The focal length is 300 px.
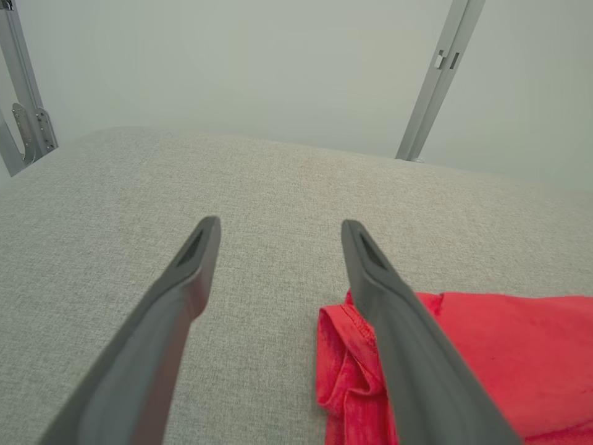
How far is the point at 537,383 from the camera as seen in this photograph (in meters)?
0.187

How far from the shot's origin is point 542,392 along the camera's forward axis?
0.183 meters

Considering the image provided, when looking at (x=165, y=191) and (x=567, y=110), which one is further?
(x=567, y=110)

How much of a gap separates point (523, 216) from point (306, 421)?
0.355 metres

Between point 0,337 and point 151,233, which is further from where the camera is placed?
point 151,233

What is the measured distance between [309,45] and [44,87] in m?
0.663

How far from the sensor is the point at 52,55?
2.063 feet

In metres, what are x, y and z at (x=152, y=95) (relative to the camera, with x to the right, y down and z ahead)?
(-0.349, -0.309, 0.689)

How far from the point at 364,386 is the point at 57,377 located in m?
0.180

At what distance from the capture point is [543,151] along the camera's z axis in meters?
0.793

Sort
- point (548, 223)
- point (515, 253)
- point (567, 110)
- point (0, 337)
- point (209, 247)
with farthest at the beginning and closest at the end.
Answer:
point (567, 110) > point (548, 223) > point (515, 253) > point (0, 337) > point (209, 247)

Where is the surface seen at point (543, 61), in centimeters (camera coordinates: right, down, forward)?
(53.0, -34.7, 66.4)

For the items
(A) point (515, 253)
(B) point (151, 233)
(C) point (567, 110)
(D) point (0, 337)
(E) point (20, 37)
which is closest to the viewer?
(D) point (0, 337)

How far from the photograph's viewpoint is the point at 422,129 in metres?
0.757

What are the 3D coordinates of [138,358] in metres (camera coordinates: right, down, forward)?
(-0.033, 0.028, 0.059)

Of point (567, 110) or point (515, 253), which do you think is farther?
point (567, 110)

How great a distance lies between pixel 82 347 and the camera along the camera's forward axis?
0.178 metres

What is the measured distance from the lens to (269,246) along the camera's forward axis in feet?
0.871

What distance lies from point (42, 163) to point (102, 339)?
288 mm

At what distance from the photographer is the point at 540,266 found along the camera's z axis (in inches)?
12.00

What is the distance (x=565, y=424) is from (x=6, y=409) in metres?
0.309

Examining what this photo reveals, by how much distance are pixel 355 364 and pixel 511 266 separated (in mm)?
206

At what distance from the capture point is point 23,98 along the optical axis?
2.209ft
